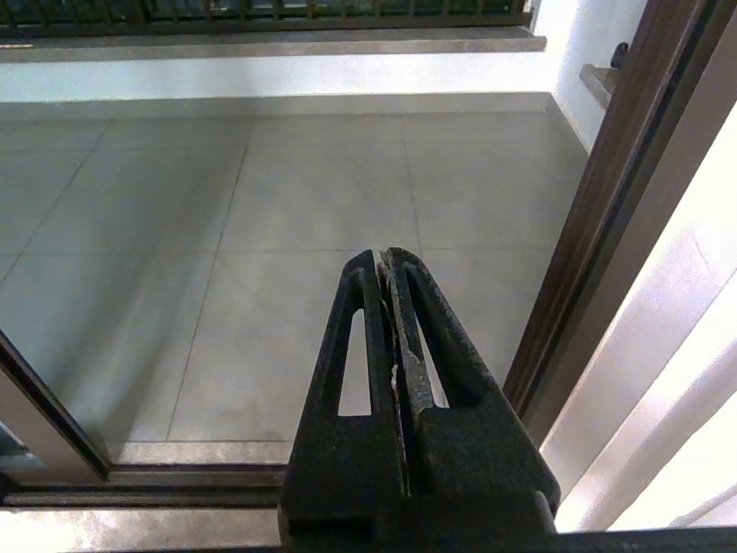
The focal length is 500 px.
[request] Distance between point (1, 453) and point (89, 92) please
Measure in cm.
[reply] 149 cm.
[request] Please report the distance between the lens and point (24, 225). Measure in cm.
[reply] 143 cm.
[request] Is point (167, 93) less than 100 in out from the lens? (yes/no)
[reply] Yes.
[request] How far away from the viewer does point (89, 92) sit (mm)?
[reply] 1853 mm.
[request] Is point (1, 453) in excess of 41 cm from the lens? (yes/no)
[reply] Yes.
